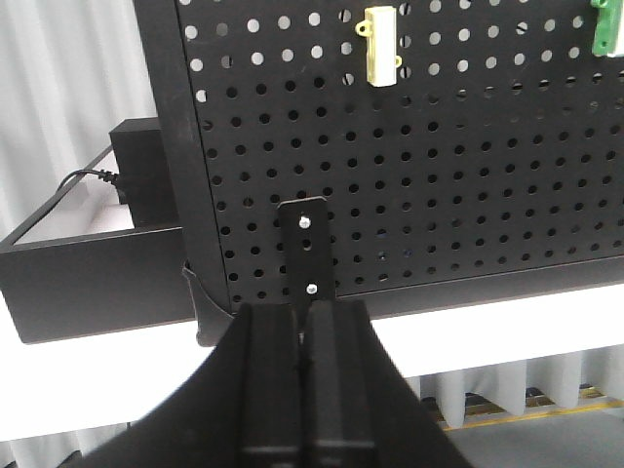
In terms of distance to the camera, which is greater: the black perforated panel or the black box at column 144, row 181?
The black box, it's more distant.
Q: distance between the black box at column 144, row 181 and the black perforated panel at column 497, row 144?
Straight line: 0.258 m.
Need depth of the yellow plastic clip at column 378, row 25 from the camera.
It's roughly 0.241 m from the lens.
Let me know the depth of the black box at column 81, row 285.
Around 0.322 m.
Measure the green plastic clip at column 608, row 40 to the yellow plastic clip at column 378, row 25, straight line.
Around 0.123 m.
